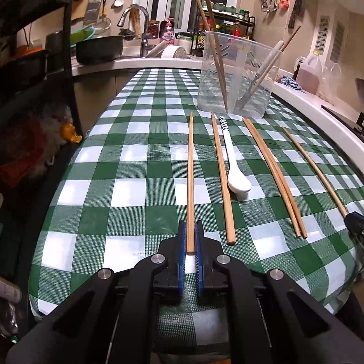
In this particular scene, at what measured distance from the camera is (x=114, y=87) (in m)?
0.649

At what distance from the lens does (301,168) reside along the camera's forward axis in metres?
0.203

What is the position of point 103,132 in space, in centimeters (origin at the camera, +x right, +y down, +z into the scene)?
(-11.3, -7.0, 22.0)

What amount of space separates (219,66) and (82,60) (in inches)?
24.07

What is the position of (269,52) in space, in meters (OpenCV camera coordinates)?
(0.151, -0.230, 0.211)

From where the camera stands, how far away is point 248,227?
0.439 ft

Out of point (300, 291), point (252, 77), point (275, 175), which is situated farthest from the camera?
point (252, 77)

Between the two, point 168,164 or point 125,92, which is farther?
point 125,92

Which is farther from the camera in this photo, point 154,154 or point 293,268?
point 154,154

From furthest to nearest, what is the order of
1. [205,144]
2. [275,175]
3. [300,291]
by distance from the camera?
[205,144], [275,175], [300,291]

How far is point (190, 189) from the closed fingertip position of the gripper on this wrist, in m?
0.039

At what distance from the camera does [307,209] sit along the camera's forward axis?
0.151 meters

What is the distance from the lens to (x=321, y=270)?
9.8 centimetres

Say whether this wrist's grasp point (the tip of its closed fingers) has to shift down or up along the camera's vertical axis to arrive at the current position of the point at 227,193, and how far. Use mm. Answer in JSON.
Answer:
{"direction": "up", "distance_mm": 24}

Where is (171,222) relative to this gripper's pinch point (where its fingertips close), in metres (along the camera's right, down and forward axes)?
(-0.015, -0.003, 0.003)

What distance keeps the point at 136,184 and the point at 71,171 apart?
0.079 meters

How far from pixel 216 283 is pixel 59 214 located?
139 mm

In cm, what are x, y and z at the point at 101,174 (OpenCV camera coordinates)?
(-8.2, -0.8, 16.4)

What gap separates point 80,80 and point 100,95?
0.130 meters

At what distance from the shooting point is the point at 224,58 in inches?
9.01

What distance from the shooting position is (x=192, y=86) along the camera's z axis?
1.422ft

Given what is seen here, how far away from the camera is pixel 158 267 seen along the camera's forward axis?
0.073 m

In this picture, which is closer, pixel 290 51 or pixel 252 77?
pixel 252 77

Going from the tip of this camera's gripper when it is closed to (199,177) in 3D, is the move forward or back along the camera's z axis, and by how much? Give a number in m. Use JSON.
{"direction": "forward", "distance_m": 0.043}

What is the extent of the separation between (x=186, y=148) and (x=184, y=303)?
16.5cm

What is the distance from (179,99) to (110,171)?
0.791ft

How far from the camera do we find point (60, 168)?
0.615m
